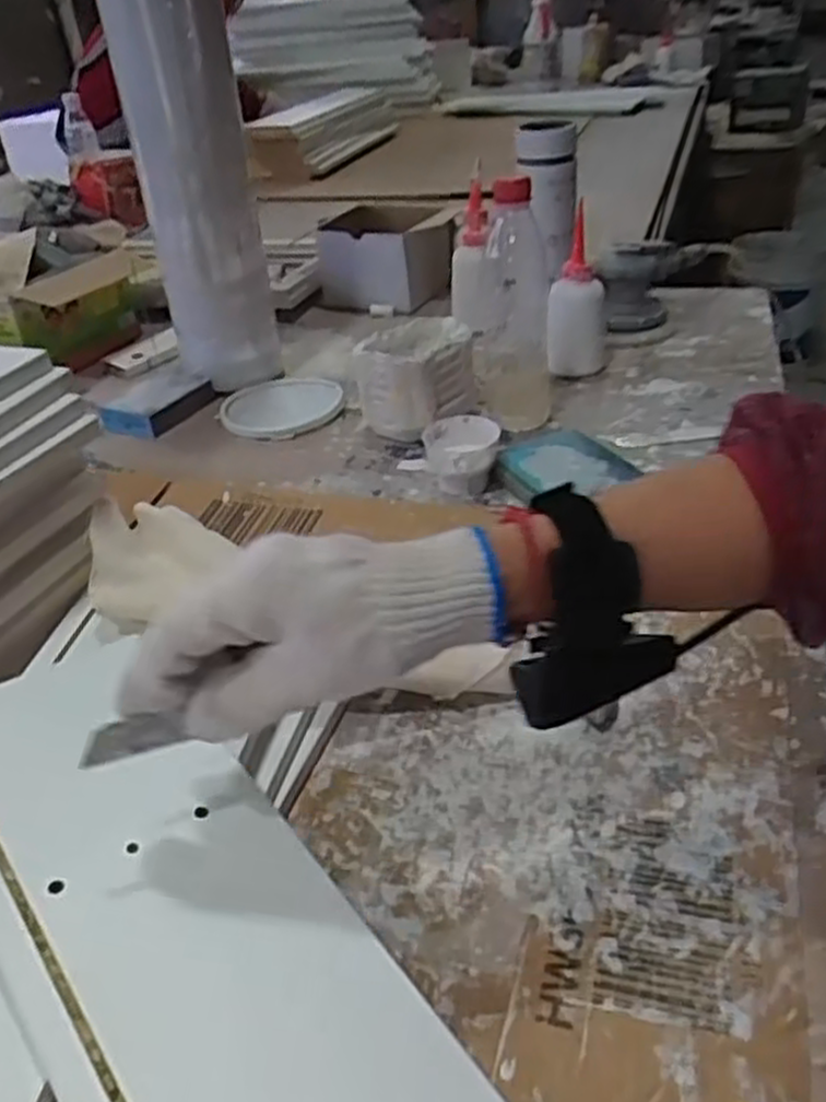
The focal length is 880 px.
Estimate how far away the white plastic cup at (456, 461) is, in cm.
75.4
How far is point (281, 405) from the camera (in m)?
0.902
